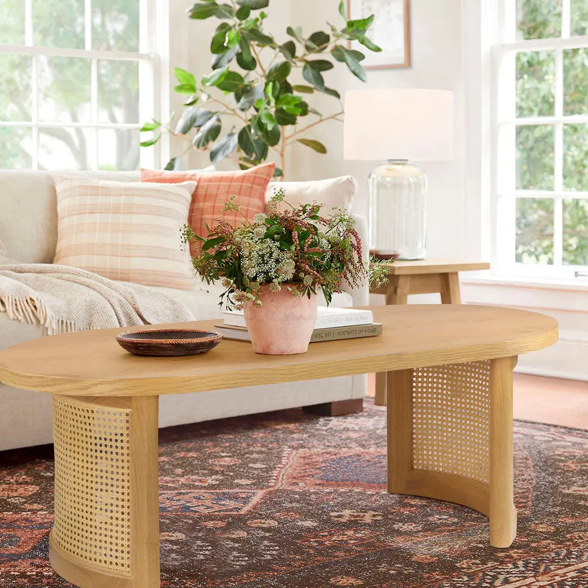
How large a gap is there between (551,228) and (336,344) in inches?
177

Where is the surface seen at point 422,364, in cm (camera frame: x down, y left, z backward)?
(16, -29, -378)

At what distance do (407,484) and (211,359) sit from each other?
1.26m

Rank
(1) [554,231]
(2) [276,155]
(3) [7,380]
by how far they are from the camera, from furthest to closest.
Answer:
(2) [276,155]
(1) [554,231]
(3) [7,380]

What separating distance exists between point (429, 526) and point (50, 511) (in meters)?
1.01

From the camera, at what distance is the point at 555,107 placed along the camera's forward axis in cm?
819

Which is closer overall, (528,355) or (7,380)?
(7,380)

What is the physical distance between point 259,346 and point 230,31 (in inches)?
195

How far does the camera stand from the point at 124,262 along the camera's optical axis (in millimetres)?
6292

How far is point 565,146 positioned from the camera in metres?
8.18

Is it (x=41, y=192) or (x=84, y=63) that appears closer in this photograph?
(x=41, y=192)

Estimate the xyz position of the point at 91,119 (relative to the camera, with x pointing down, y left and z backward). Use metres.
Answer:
(-0.92, 1.07, -8.89)

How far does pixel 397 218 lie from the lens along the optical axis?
7.38 metres

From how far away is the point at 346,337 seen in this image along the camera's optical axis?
411 cm

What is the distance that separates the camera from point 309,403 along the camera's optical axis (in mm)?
6355

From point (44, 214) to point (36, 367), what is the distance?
3.24 m

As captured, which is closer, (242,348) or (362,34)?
(242,348)

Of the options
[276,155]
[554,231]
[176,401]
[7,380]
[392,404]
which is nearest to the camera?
[7,380]

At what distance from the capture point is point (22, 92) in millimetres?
8550

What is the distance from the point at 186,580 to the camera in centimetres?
366

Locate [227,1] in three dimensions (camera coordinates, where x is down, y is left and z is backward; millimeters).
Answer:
(-1598, 366, -9253)

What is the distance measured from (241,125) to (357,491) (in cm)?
494

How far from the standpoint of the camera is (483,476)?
4474 millimetres
